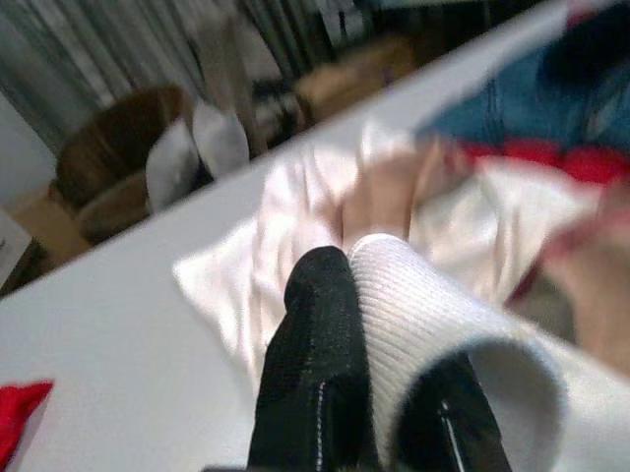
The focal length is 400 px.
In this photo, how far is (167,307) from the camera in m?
0.399

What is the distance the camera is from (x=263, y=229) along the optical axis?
0.392 m

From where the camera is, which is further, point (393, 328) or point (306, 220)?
point (306, 220)

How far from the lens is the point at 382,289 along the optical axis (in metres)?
0.070

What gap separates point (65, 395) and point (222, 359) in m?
0.161

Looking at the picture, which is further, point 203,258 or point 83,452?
point 203,258

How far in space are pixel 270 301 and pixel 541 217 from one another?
19.3 centimetres

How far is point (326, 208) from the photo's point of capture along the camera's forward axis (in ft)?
0.989

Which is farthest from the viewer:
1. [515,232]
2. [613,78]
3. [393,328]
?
[613,78]

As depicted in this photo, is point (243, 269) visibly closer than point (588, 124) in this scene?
No

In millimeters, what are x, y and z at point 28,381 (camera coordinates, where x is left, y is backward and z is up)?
(288, -393, -138)

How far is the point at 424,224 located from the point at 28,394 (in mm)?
373

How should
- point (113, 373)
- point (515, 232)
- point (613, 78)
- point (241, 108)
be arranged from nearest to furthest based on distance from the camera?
point (515, 232), point (613, 78), point (113, 373), point (241, 108)

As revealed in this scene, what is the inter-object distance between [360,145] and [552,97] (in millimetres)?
179

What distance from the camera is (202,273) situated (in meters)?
0.410

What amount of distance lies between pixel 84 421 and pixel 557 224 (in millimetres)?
367

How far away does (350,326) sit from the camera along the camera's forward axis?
2.44 inches

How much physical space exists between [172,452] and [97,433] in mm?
82

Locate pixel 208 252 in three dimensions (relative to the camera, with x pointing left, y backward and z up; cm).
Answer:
(12.3, -44.1, -1.3)

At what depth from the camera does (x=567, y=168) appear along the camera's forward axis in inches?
10.12

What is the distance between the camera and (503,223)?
0.706 feet

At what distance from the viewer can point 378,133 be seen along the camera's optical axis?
0.433 meters

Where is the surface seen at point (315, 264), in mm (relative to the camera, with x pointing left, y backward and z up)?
(1, -80, -5)
